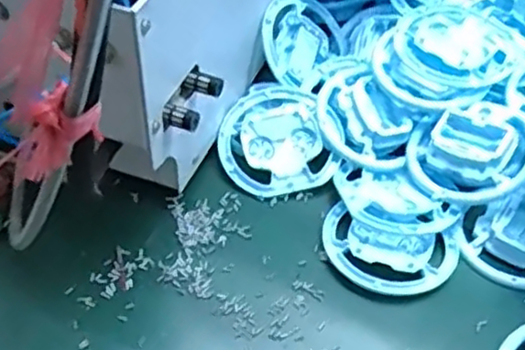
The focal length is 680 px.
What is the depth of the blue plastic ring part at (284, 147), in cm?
59.8
